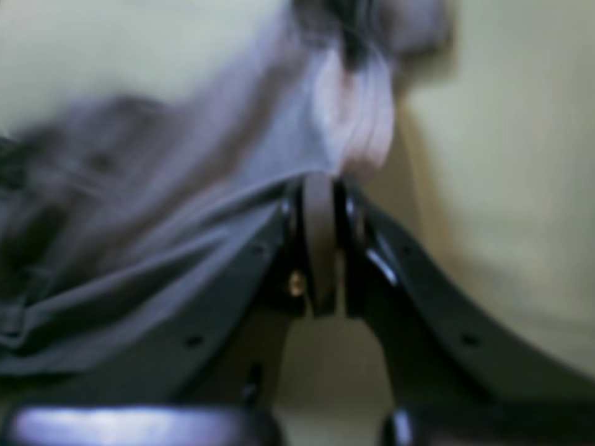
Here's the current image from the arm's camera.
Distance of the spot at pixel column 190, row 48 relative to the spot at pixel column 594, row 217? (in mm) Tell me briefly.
Straight line: 350 millimetres.
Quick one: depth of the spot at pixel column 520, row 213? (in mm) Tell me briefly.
About 189 millimetres from the camera.
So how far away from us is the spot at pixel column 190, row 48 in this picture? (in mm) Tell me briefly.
Looks like 332 millimetres.
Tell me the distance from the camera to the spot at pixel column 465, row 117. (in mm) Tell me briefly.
It's roughly 219 millimetres from the lens.
